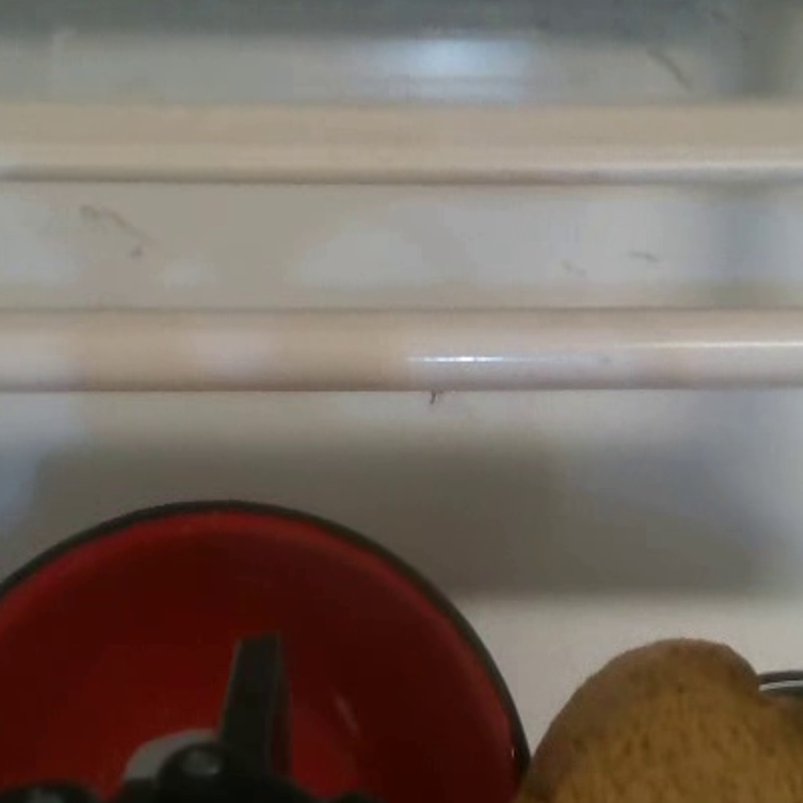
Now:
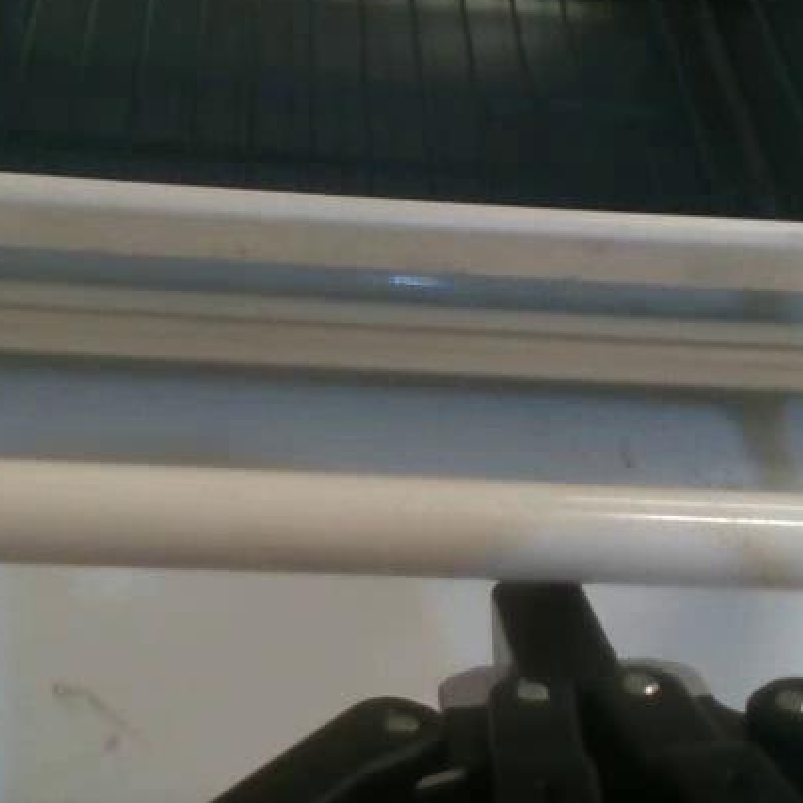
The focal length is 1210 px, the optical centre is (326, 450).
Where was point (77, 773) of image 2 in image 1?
[108, 278]
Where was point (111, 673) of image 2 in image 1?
[132, 197]
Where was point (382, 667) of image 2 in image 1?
[375, 185]
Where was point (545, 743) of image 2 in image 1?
on the gripper
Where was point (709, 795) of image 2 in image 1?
on the gripper
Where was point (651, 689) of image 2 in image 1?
on the gripper
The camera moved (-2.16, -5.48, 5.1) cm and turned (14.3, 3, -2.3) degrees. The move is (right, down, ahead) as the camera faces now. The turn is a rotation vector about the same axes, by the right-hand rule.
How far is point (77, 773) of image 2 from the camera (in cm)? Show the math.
Match in image 1: (108, 278)
Lens distortion: small
Corrected for the turn = (108, 278) rotated by (-14.3, -3, 2.3) degrees = (44, 571)
Shift in y = 571 - 773 = -202 px
Pixels from centre = 571 - 450 = 121 px
Depth = (focal length * move down - pixels from centre * move ahead) / shift = (1210 * (-5.48) - 121 * 5.1) / (-202) = (-6630.8 - 617.1) / (-202) = -7247.9 / (-202) = 35.9 cm
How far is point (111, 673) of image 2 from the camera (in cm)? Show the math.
Match in image 1: (132, 197)
Lens distortion: small
Corrected for the turn = (132, 197) rotated by (-14.3, -3, 2.3) degrees = (75, 493)
Shift in y = 493 - 673 = -180 px
Pixels from centre = 493 - 450 = 43 px
Depth = (focal length * move down - pixels from centre * move ahead) / shift = (1210 * (-5.48) - 43 * 5.1) / (-180) = (-6630.8 - 219.3) / (-180) = -6850.1 / (-180) = 38.1 cm
